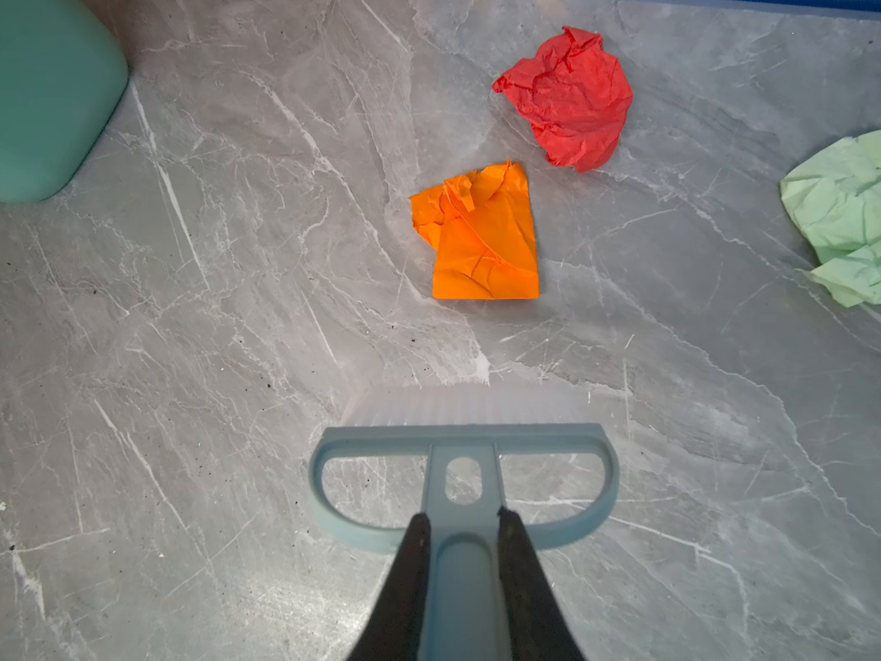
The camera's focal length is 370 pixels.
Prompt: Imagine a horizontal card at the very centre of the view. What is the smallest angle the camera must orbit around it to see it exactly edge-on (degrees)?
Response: 74°.

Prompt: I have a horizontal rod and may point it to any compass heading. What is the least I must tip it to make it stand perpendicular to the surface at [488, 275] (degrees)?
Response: 82°.

